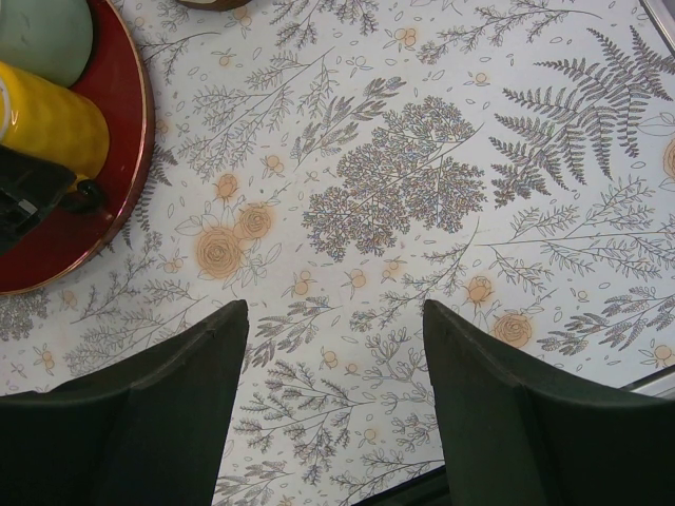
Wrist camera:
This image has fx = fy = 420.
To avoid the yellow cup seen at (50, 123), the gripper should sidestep right.
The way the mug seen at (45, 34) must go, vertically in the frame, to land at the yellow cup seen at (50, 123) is down.
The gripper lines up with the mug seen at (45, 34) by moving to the left.
